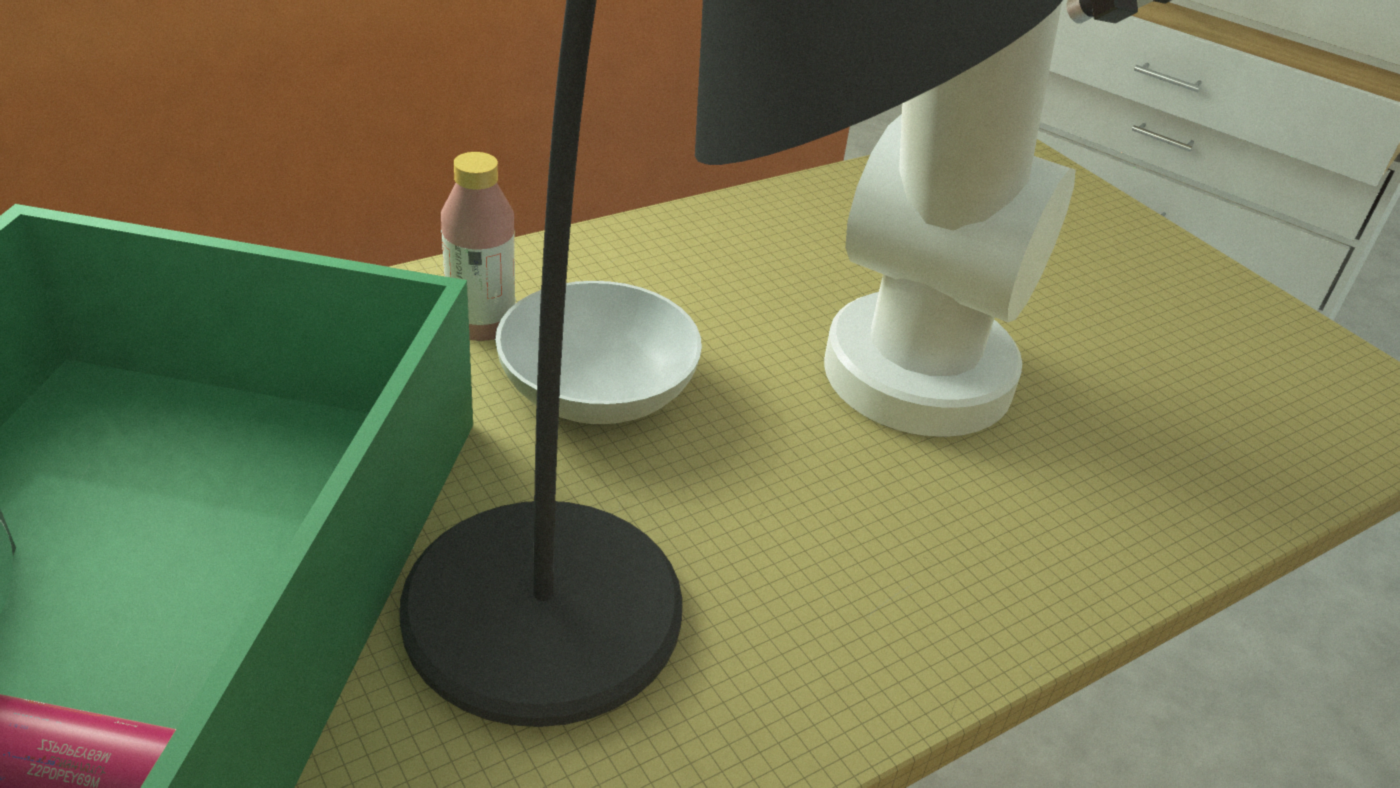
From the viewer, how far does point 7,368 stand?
2.481 ft

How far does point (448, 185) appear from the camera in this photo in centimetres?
124.3

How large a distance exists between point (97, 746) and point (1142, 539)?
2.041 feet

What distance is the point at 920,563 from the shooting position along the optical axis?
741 mm

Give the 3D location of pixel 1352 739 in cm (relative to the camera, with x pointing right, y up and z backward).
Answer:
(91.8, -48.6, -164.2)

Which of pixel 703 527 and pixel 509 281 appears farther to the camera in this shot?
pixel 509 281

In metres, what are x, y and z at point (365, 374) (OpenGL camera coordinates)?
(-0.223, 0.013, -0.780)

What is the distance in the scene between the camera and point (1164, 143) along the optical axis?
2.224 metres

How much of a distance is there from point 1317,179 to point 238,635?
210.2 centimetres

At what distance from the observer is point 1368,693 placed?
67.27 inches

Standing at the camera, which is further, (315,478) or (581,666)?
(315,478)

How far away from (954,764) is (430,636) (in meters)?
1.094

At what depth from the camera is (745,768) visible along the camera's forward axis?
2.017 ft

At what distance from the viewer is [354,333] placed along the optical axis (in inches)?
29.89

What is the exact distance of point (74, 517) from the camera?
2.312ft

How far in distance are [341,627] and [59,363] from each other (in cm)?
35.4

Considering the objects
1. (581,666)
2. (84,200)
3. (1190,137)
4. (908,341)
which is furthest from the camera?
(1190,137)
